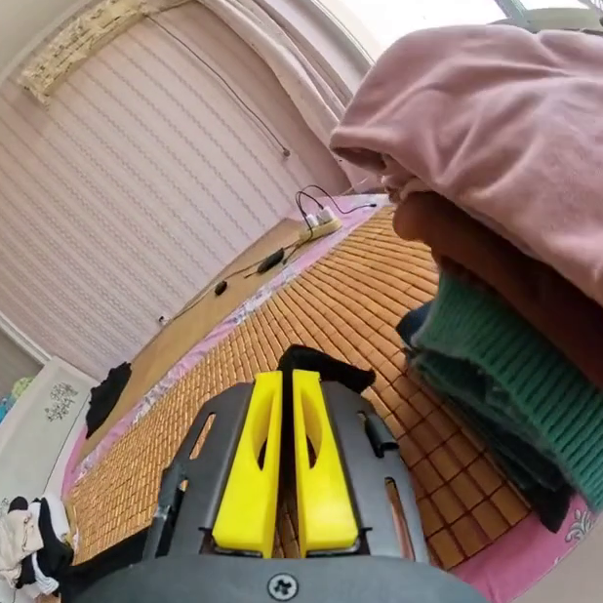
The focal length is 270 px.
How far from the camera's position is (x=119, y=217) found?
1973 millimetres

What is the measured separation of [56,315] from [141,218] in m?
1.213

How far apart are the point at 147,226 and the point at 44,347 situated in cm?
157.9

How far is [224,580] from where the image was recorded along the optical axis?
3.2 cm

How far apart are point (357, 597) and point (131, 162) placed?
103.47 inches

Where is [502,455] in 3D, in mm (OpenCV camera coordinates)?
(211, 141, 207)

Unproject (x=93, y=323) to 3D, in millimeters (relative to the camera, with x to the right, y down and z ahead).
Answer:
(-1889, 96, 2072)

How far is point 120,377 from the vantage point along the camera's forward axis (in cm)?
184.1

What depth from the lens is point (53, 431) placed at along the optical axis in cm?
137.0

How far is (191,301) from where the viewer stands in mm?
2239

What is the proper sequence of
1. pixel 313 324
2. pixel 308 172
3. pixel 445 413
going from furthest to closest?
pixel 308 172 > pixel 313 324 > pixel 445 413

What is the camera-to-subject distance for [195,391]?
883 mm

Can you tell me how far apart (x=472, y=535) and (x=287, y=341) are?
606 mm

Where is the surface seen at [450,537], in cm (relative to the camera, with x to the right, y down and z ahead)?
(16.9, 23.6, 19.3)

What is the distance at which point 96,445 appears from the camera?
1.251 meters

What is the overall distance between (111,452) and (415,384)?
1.396 meters

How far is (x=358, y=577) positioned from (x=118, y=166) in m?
2.652

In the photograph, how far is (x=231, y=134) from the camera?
6.863 feet

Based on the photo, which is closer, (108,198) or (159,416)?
(159,416)

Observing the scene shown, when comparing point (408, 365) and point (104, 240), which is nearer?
point (408, 365)

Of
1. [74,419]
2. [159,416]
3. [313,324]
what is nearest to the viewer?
[313,324]

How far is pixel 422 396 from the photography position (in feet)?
1.176
